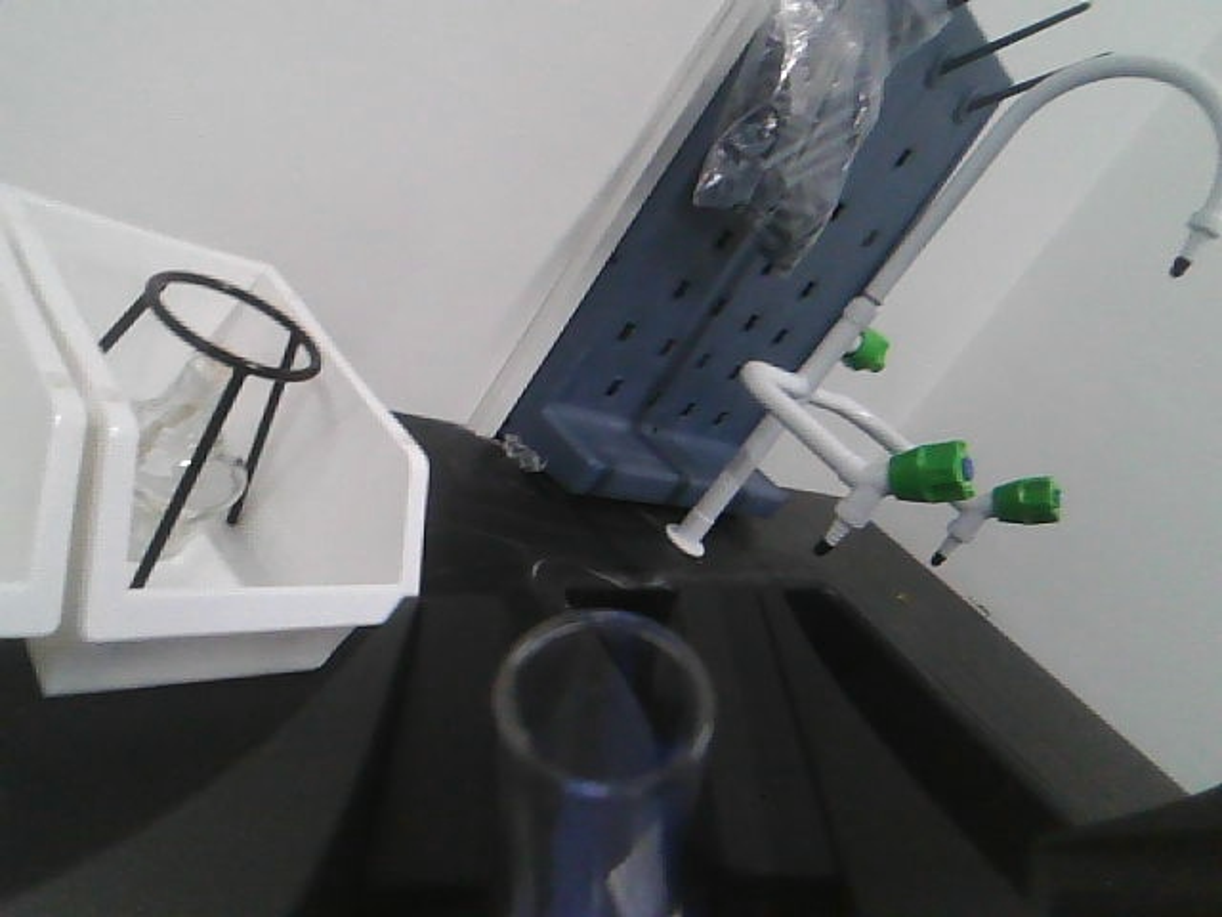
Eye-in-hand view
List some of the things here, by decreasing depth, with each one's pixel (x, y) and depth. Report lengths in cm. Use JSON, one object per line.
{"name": "blue perforated panel", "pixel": [640, 396], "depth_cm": 93.6}
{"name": "clear plastic bag", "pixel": [804, 98], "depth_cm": 73.5}
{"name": "white plastic bin", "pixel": [327, 543], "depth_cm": 45.9}

